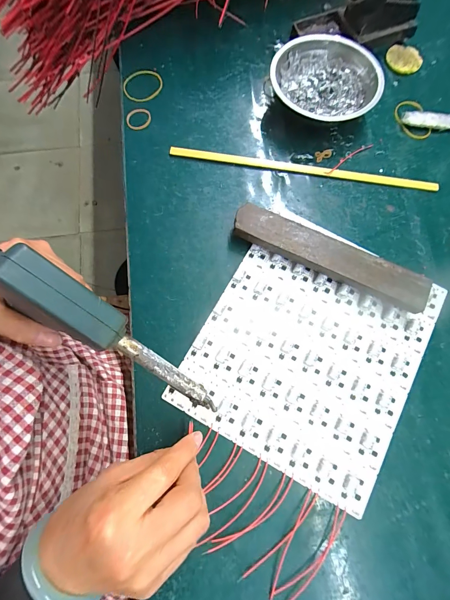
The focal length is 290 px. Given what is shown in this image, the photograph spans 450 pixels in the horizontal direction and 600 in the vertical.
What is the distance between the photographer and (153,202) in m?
0.33

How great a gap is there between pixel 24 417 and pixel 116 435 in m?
0.10

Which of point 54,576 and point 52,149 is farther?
point 52,149

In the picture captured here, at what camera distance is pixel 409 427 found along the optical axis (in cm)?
27.6

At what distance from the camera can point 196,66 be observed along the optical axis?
0.40m

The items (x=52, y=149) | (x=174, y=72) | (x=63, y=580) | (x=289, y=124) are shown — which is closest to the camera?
(x=63, y=580)

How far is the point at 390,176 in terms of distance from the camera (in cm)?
35.0

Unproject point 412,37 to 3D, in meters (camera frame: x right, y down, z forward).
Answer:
(0.257, -0.360, 0.401)

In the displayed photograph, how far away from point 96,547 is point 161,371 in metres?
0.10

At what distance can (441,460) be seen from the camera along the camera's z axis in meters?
0.27

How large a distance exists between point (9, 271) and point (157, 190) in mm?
208

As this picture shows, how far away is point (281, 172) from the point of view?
34.8cm

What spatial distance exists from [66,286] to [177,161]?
0.24 m

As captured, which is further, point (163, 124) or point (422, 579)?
point (163, 124)

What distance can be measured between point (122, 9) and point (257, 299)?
0.45m

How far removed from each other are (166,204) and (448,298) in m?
0.32

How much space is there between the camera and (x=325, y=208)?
0.34 m

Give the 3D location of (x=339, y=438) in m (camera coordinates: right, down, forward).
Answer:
(0.106, 0.128, 0.270)

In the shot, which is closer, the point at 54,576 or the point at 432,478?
the point at 54,576

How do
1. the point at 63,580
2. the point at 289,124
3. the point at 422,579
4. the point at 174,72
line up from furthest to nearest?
the point at 174,72 → the point at 289,124 → the point at 422,579 → the point at 63,580

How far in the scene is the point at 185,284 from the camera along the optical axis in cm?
30.5

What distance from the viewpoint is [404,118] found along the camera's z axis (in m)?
0.36

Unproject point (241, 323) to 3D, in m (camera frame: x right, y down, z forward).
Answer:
(0.016, 0.024, 0.296)
